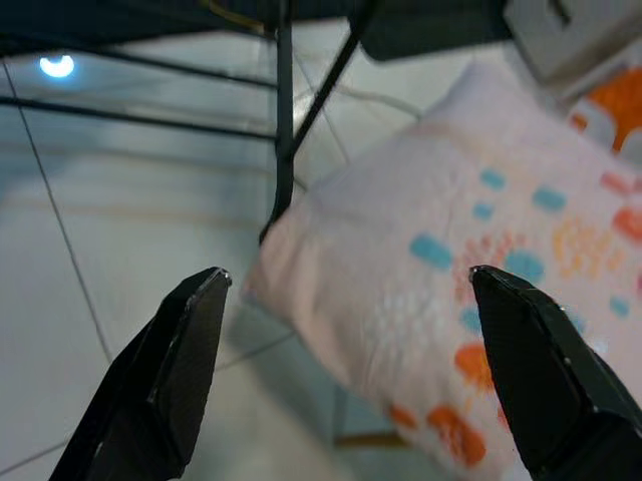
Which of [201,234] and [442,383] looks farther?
[201,234]

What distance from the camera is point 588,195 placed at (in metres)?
0.435

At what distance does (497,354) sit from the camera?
0.329ft

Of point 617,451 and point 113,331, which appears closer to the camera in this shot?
point 617,451

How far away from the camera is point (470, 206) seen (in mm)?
426

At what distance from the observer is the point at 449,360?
13.77 inches

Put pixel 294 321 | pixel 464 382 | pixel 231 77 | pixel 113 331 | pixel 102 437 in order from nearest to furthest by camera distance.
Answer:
pixel 102 437, pixel 464 382, pixel 294 321, pixel 113 331, pixel 231 77

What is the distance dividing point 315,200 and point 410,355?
0.221 meters

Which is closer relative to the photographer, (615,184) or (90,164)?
(615,184)

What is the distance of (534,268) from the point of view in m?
0.386

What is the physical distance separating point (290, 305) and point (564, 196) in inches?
12.22

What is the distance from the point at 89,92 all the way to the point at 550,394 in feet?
3.355

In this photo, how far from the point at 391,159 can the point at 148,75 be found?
0.695 m

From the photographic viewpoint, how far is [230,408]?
81.2 centimetres

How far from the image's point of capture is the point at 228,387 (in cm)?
81.9

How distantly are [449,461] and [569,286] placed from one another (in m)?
0.190

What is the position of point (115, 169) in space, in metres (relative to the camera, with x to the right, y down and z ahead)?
(-0.436, -0.143, 0.850)

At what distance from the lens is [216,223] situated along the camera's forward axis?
0.889 metres

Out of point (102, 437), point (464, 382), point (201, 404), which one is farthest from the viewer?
point (464, 382)

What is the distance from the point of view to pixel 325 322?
411mm

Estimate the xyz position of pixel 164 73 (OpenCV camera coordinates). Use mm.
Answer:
(-370, -379, 938)

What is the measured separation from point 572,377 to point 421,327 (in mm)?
304

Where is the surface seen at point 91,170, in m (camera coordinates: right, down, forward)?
(-0.477, -0.138, 0.835)
